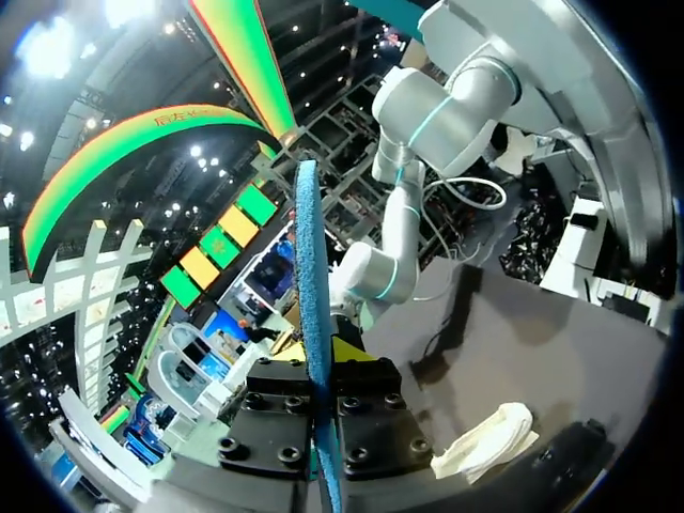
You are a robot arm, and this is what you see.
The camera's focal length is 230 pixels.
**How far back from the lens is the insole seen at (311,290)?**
around 0.08 m

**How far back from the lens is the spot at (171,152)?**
around 3.63 m

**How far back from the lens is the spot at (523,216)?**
around 1.40 m

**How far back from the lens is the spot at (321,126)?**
around 2.12 m

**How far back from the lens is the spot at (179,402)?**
around 3.96 m

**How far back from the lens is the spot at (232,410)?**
around 2.03 m

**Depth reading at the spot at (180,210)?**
around 5.52 m

